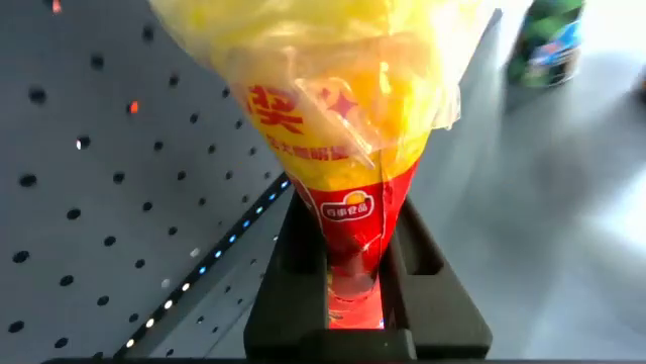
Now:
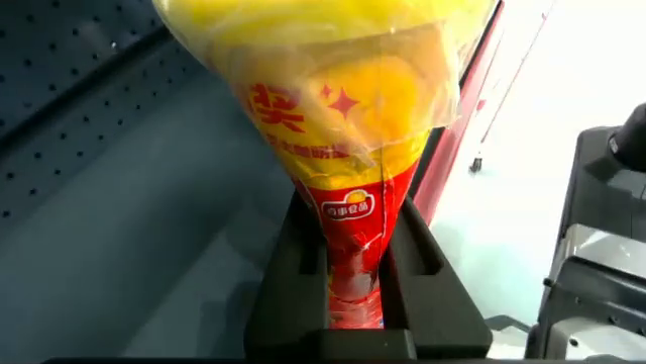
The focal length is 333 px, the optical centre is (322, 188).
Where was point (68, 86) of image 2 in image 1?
[261, 202]
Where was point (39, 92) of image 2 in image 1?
[235, 215]
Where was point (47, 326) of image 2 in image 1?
out of view
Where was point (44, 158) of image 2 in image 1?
[230, 290]
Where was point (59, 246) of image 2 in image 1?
out of view
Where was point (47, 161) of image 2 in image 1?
[232, 293]
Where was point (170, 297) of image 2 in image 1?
out of view
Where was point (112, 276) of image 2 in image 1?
out of view
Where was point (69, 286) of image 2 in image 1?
out of view
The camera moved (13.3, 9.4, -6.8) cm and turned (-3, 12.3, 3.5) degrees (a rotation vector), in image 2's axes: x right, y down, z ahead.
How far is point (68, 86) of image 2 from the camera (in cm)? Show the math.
Match in image 1: (261, 202)
Lens distortion: small
With the camera's turn undone = (261, 202) rotated by (3, -12.3, -3.5) degrees = (184, 191)
Shift in x = 184 - 68 = 116 px
Pixels from centre = 184 - 322 = -138 px
Depth = (focal length * move right - pixels from centre * move ahead) / shift = (333 * 13.3 - (-138) * (-6.8)) / 116 = (4428.9 - 938.4) / 116 = 3490.5 / 116 = 30.1 cm
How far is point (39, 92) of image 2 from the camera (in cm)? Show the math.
Match in image 1: (235, 215)
Lens distortion: small
With the camera's turn undone = (235, 215) rotated by (3, -12.3, -3.5) degrees = (155, 207)
Shift in x = 155 - 39 = 116 px
Pixels from centre = 155 - 322 = -167 px
Depth = (focal length * move right - pixels from centre * move ahead) / shift = (333 * 13.3 - (-167) * (-6.8)) / 116 = (4428.9 - 1135.6) / 116 = 3293.3 / 116 = 28.4 cm
